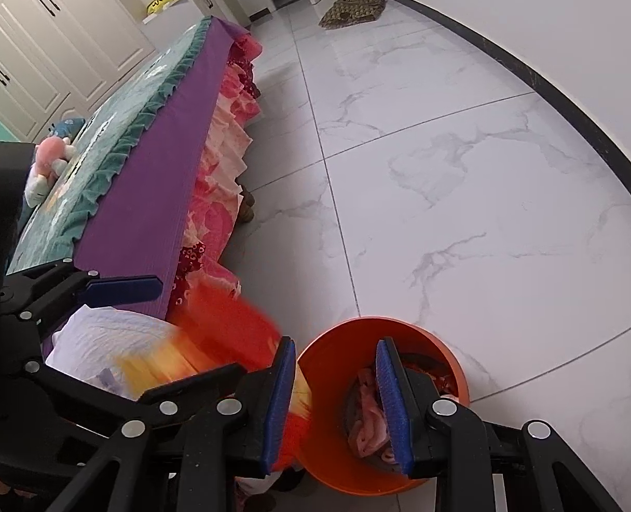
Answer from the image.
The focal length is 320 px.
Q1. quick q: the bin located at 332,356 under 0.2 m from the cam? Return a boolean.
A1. False

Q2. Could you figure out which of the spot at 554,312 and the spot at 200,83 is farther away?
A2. Of the spot at 554,312 and the spot at 200,83, the camera is farther from the spot at 200,83.

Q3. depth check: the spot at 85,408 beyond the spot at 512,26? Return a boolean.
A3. False

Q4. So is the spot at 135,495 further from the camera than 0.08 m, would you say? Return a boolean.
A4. False

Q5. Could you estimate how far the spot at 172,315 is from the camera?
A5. The spot at 172,315 sits 0.47 m from the camera.

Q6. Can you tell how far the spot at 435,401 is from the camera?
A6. The spot at 435,401 lies at roughly 0.08 m from the camera.

